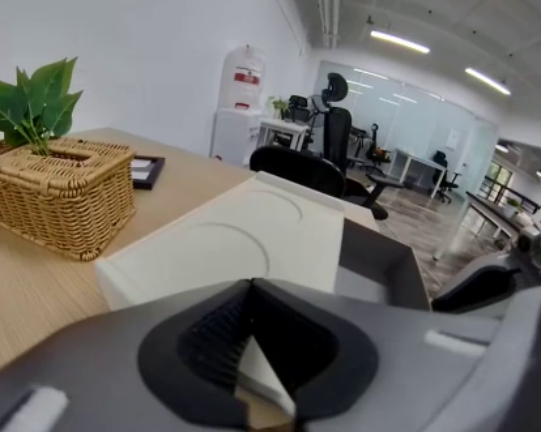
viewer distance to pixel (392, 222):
246.6 cm
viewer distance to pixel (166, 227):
14.9 cm
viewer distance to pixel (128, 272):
10.5 cm
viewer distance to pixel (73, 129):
46.0 cm
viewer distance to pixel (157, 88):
74.1 cm
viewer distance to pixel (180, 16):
62.3 cm
